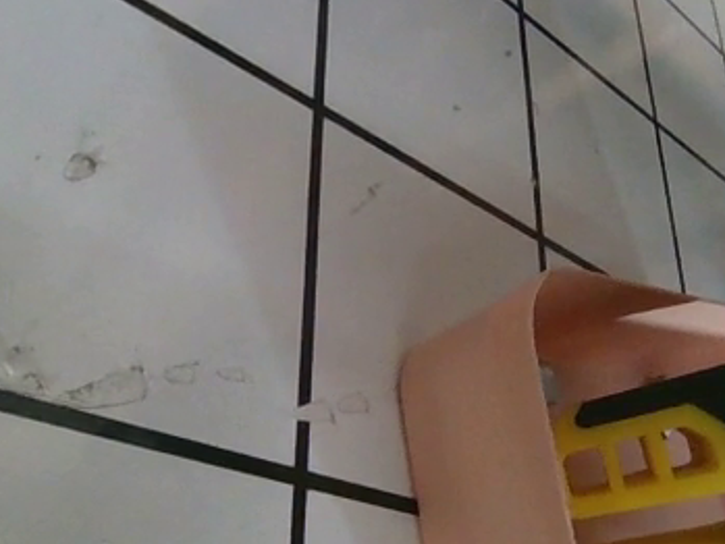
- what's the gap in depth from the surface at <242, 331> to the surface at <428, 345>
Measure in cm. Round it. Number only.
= 3
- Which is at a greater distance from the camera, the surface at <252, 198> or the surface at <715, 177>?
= surface at <715, 177>
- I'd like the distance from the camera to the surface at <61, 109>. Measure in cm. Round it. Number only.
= 16
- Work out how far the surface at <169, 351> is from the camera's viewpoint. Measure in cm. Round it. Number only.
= 16
